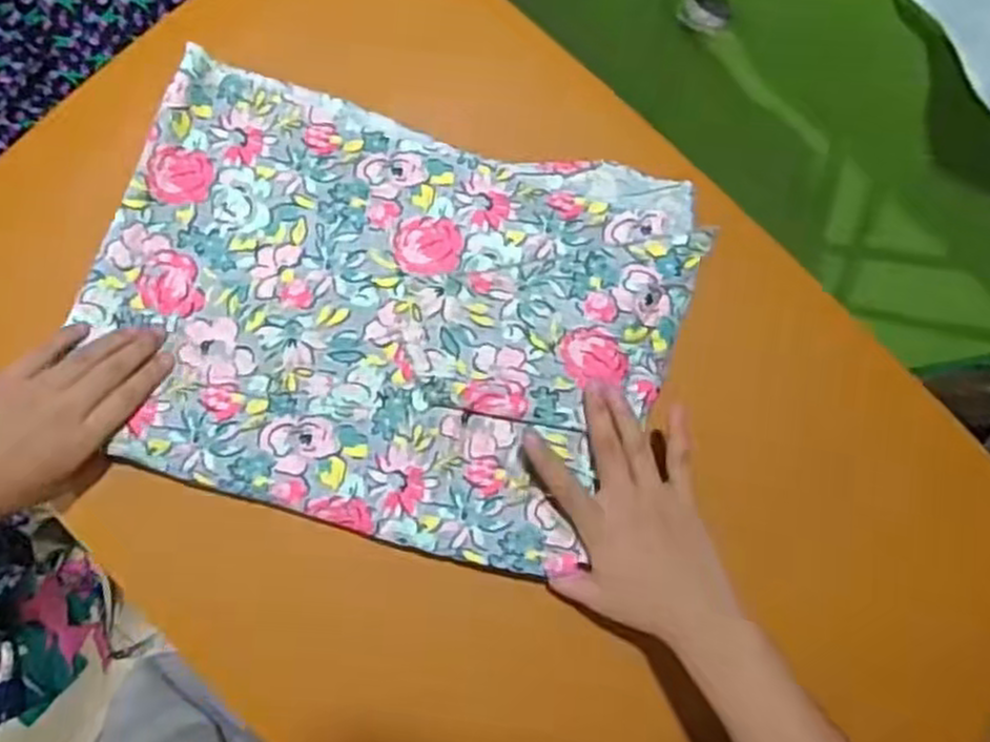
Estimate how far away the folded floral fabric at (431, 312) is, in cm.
52.8
